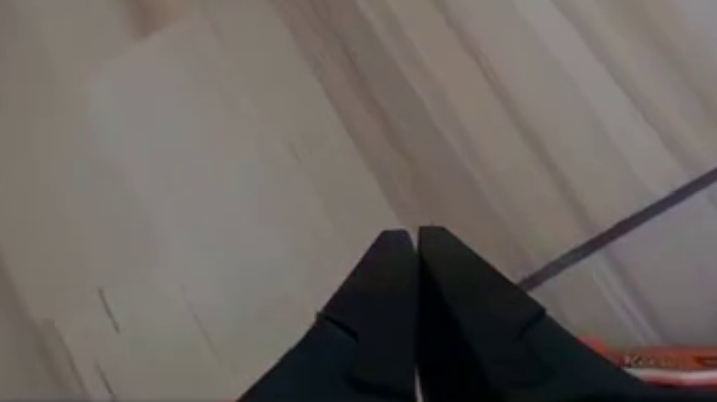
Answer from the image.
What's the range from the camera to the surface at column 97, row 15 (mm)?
About 221 millimeters from the camera.

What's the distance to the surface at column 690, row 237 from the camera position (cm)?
22.2 centimeters from the camera.

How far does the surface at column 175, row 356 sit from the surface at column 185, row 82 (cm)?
Best guess: 8.6 centimeters.

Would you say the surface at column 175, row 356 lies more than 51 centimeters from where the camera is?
no

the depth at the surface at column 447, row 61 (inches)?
Somewhere near 8.9 inches.

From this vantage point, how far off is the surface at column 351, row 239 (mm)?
Roughly 216 millimeters.

